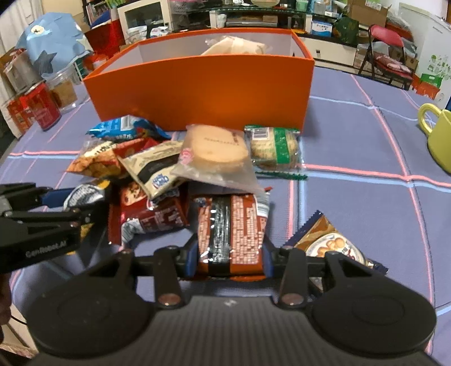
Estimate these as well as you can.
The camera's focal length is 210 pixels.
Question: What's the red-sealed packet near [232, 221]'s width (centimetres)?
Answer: The estimated width of the red-sealed packet near [232, 221] is 4.1 centimeters.

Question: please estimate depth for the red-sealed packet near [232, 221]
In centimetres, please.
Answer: The z-distance from the camera to the red-sealed packet near [232, 221] is 13.1 centimeters.

